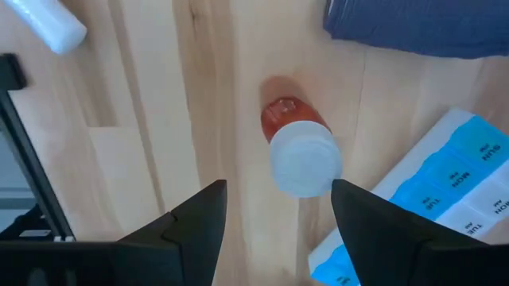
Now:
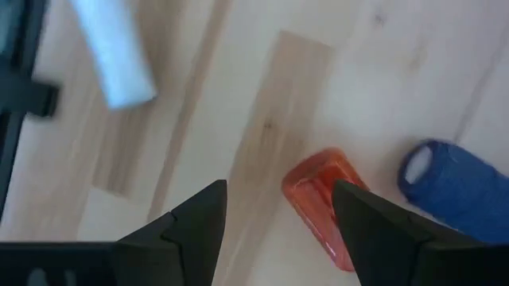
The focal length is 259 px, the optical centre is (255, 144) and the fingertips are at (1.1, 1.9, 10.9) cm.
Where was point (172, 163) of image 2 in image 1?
[135, 83]
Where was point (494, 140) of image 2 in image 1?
out of view
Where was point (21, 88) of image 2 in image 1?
out of view
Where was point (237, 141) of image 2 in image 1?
[175, 42]
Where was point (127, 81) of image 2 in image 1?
[55, 24]
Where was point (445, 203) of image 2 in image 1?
[357, 21]
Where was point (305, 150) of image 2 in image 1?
[235, 23]
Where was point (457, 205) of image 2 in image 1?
[368, 19]
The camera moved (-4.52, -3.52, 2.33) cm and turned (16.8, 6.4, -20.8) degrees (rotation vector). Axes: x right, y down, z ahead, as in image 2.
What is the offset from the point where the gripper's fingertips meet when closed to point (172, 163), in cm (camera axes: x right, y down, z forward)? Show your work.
In image 1: (135, 83)
Lens distortion: small
Corrected for the turn = (135, 83) rotated by (-16.8, -6.4, 20.8) degrees = (122, 114)
Shift in x = 122 - 172 = -50 px
Pixels from centre = 122 - 255 = -133 px
Depth = (focal length * move right - pixels from centre * move ahead) / shift = (259 * (-4.52) - (-133) * 2.33) / (-50) = (-1170.68 - (-309.89)) / (-50) = -860.79 / (-50) = 17.2 cm
Right of the camera = (x - centre x) * depth / focal length = (172 - 255) * 17.2 / 259 = -5.5 cm
Down from the camera = (y - centre y) * depth / focal length = (163 - 144) * 17.2 / 259 = 1.3 cm
Offset = (right, down, depth) - fingertips = (-5.5, 1.3, 17.2) - (1.1, 1.9, 10.9) = (-6.6, -0.6, 6.3) cm
Would closing now pinch that exact spot? no
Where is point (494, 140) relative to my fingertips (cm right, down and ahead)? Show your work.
In image 1: out of view, so can't triangulate
Estimated depth ≈ 16.2 cm
Right of the camera ≈ 15.2 cm
Down from the camera ≈ -0.3 cm
Offset = (right, down, depth) - fingertips = (15.2, -0.3, 16.2) - (1.1, 1.9, 10.9) = (14.1, -2.2, 5.3) cm
Would closing now pinch that exact spot? no
